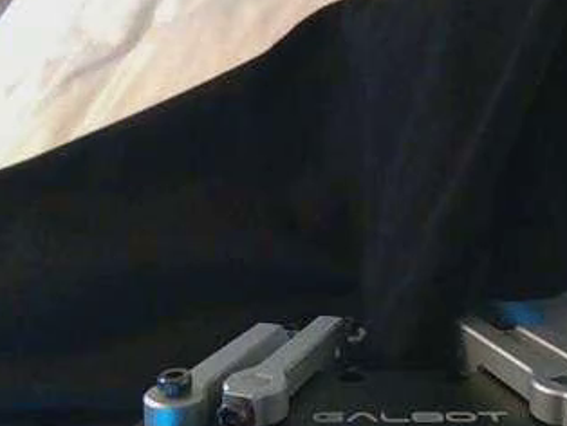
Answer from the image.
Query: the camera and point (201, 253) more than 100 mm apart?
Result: Yes
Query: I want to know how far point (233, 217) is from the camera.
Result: 263 mm
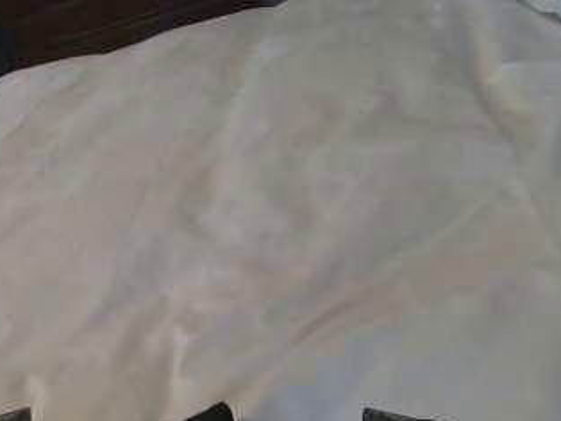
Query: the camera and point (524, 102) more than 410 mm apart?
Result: Yes
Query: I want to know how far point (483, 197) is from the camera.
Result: 538 mm
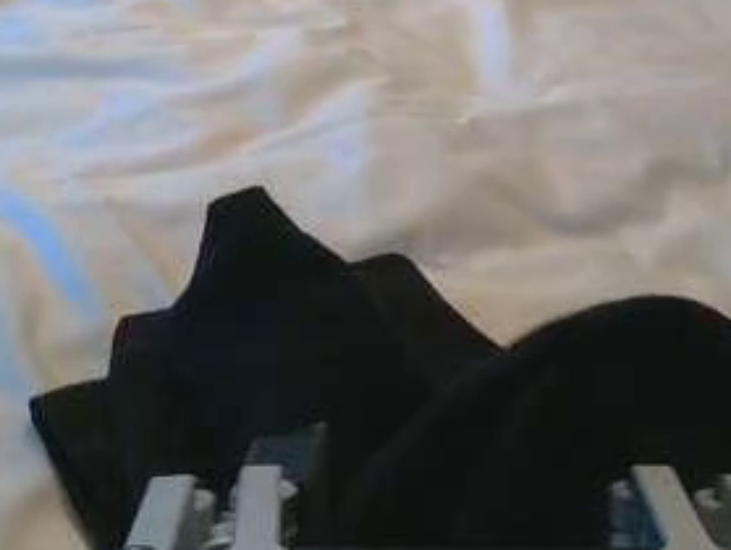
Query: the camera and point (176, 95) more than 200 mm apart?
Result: Yes
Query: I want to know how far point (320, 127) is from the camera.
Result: 509 mm
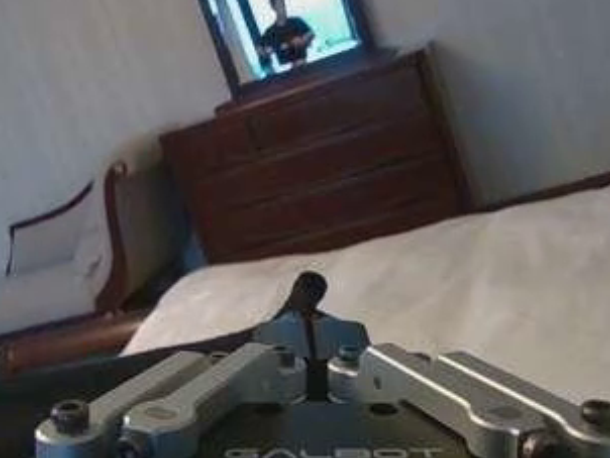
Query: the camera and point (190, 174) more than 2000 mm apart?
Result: Yes
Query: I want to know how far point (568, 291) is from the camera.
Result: 1081 mm
